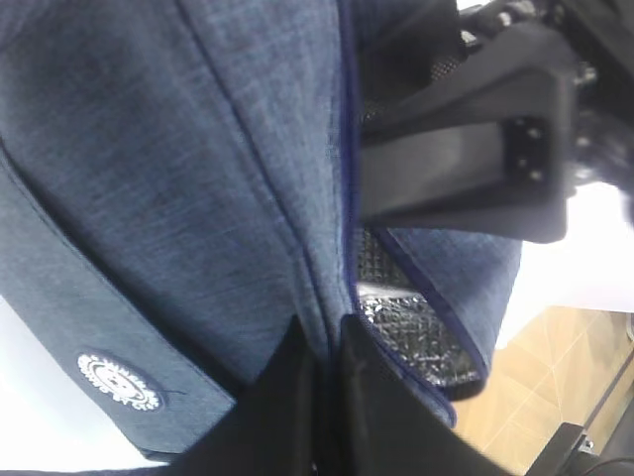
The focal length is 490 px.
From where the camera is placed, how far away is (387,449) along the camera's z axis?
0.217ft

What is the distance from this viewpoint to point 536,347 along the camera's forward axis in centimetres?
164.8

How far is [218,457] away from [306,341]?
0.125ft

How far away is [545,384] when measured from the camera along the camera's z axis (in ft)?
5.565

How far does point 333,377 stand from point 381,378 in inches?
0.54

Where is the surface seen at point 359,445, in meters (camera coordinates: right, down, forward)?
(0.006, 0.031, 0.069)

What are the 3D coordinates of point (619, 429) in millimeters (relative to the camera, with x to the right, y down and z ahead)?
(1360, 933, 2207)

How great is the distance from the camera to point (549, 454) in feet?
1.660

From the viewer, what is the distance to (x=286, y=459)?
0.209 ft

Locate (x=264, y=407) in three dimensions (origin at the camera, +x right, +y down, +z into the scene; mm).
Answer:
(-8, 29, 78)

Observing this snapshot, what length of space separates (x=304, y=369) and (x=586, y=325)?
2.158m

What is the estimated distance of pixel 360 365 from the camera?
3.59 inches

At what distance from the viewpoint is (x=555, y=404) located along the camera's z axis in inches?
68.93

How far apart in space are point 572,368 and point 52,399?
1.989 metres

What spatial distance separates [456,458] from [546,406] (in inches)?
75.34

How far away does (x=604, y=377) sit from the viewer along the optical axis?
2.061 m

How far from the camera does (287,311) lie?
4.50 inches
